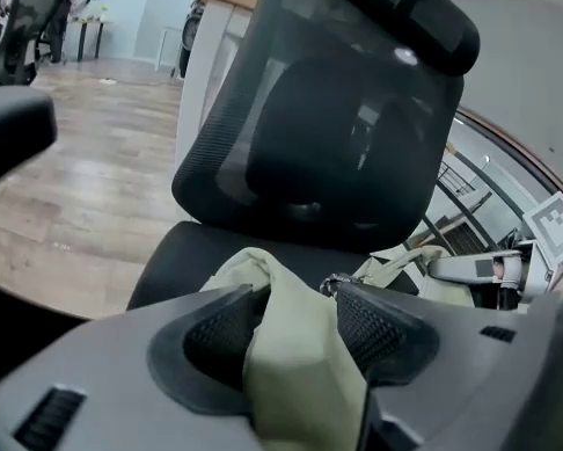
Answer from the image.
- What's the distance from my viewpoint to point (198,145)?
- 19.8 centimetres.
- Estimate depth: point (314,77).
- 18.9 centimetres.
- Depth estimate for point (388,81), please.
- 20.5 centimetres.
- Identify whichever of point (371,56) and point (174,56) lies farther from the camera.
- Point (174,56).
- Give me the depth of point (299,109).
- 20.4 centimetres.
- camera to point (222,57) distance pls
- 24.4 centimetres.
